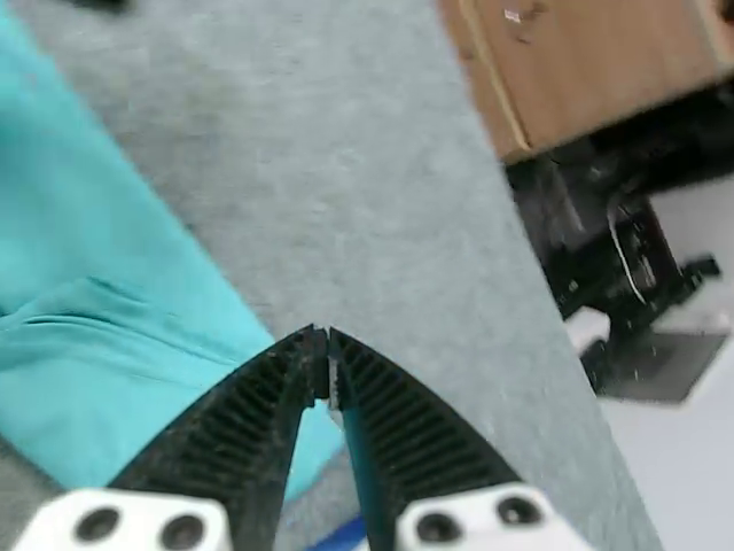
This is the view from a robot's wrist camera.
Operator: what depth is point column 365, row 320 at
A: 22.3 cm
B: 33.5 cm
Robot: B
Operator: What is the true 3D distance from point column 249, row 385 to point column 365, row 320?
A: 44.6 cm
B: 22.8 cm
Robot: B
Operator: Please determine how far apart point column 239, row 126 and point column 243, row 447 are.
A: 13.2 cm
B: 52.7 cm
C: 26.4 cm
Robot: C
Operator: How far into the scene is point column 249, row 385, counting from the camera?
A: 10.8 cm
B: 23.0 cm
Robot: A
